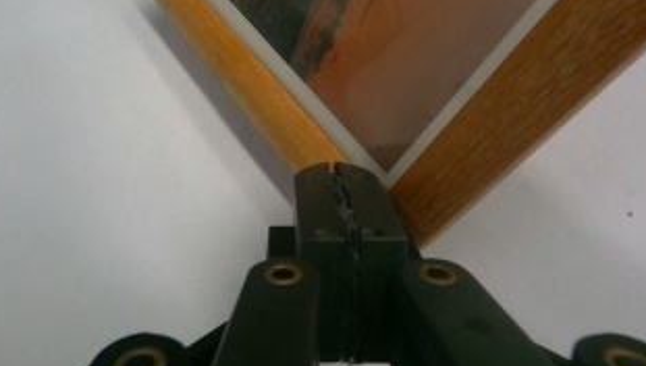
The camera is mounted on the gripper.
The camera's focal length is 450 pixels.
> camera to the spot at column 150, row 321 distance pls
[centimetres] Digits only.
10.4
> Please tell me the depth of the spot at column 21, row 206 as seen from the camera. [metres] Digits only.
0.112
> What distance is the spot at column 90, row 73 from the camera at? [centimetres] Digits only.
13.5
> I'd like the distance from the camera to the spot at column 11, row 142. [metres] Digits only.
0.120
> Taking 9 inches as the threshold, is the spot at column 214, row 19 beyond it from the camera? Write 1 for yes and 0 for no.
0
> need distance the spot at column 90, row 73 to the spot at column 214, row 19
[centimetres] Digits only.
4.4
